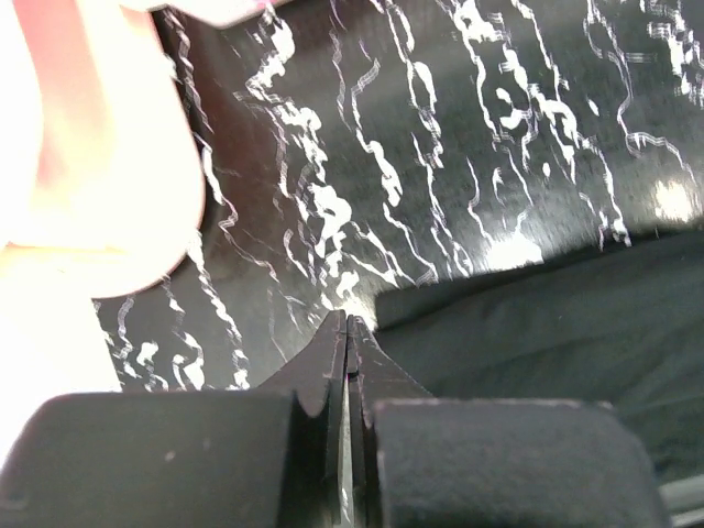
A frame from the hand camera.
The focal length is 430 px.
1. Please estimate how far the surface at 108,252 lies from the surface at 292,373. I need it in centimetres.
Straight line: 30.2 centimetres.
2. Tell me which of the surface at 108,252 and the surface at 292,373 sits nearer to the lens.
It's the surface at 292,373.
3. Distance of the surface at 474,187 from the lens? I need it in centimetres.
I'd estimate 34.4 centimetres.
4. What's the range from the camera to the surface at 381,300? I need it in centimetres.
Somewhere near 35.4 centimetres.
